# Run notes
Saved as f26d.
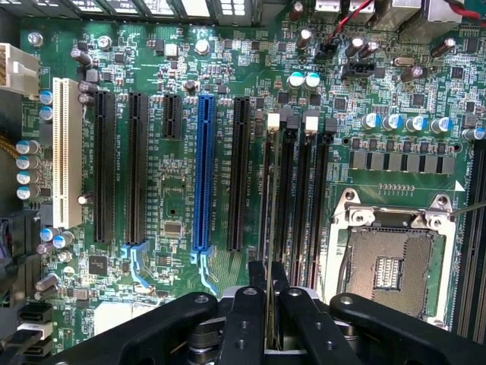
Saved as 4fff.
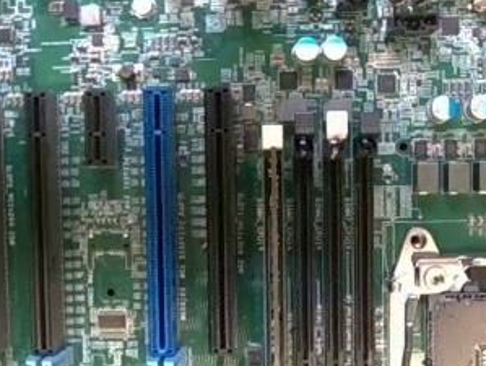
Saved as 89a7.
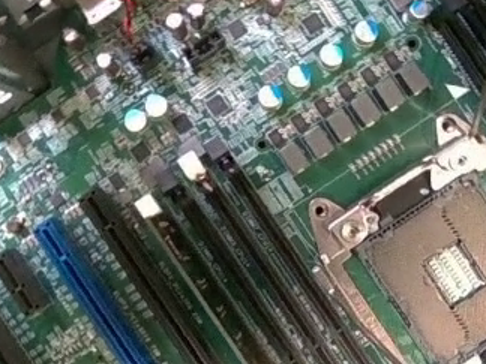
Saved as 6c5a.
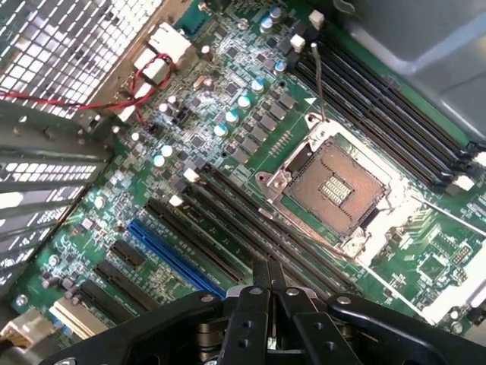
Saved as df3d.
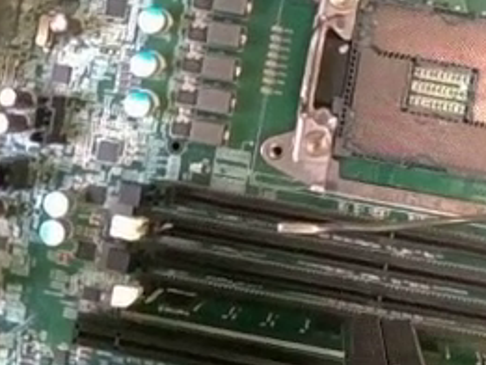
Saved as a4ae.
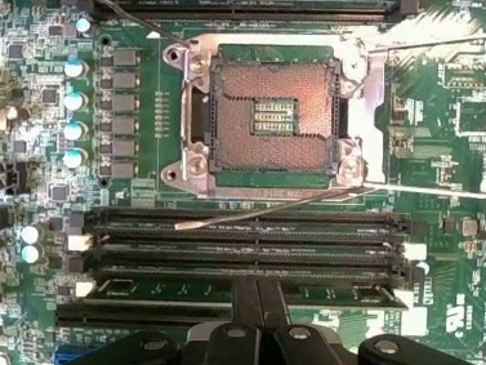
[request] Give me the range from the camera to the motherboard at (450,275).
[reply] About 242 millimetres.
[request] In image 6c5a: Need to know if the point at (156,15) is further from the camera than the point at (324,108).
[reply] no
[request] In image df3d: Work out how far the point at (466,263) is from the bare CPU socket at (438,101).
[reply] Estimated: 52 millimetres.
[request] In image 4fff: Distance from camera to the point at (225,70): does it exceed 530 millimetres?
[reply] no
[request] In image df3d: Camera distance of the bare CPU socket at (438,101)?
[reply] About 224 millimetres.
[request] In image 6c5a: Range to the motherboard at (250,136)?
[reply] 219 millimetres from the camera.
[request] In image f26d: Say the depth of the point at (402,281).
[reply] Around 184 millimetres.
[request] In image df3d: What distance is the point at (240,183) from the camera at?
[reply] Depth: 237 millimetres.
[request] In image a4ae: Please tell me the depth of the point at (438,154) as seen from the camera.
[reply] It's 236 millimetres away.
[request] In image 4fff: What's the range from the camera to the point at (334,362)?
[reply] The depth is 218 millimetres.
